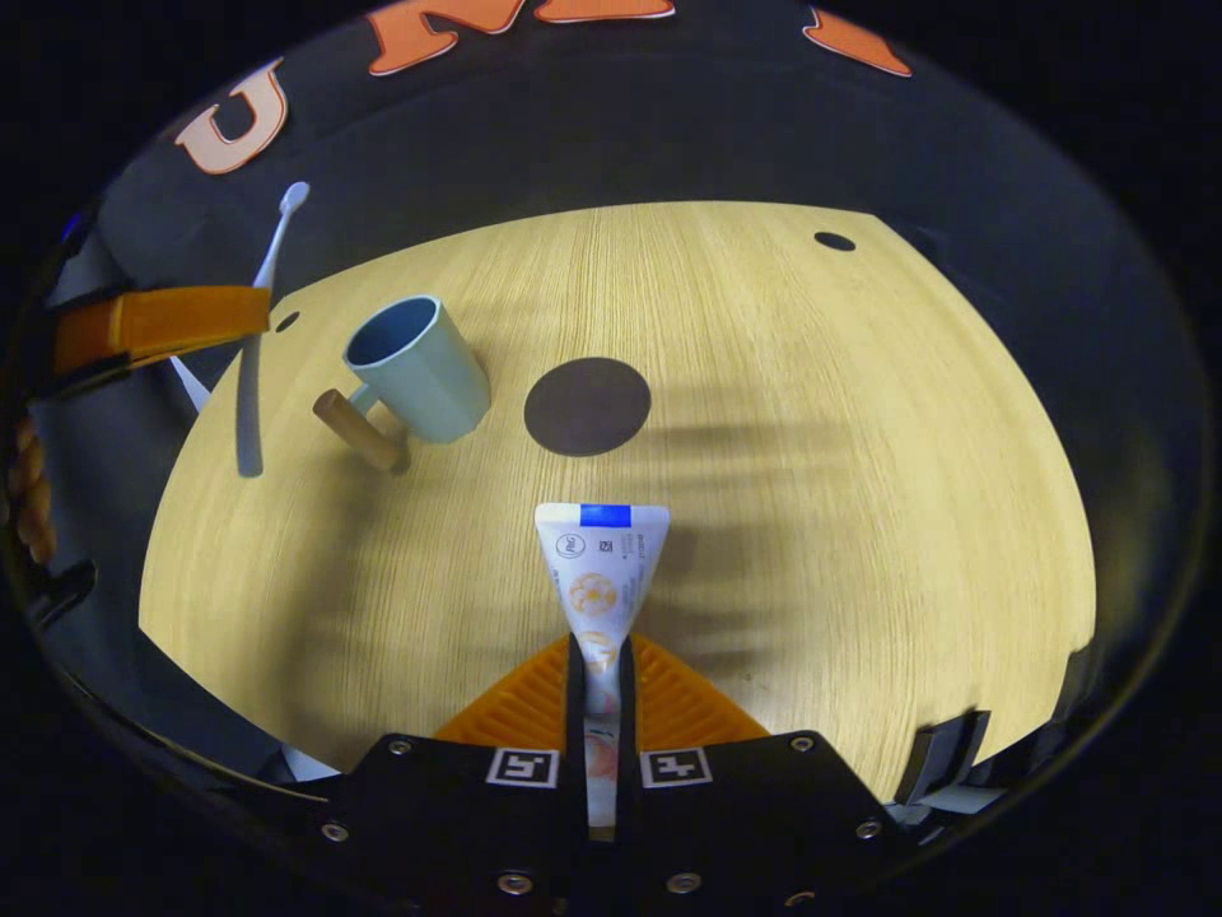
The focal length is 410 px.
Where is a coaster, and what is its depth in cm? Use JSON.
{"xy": [587, 406], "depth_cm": 27.4}
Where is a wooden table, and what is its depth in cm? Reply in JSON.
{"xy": [794, 484], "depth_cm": 21.8}
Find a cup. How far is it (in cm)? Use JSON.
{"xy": [416, 369], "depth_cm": 21.8}
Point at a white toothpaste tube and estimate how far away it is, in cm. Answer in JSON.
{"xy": [597, 567], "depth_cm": 13.3}
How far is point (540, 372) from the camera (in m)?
0.301
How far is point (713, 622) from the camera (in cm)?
18.9
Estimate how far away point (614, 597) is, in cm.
13.1
